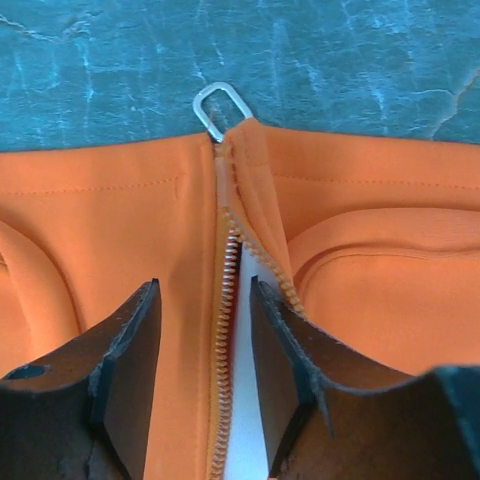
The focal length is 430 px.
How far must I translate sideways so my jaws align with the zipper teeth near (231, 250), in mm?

Should be 10 mm to the right.

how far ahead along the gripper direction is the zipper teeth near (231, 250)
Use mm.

Close to 16 mm.

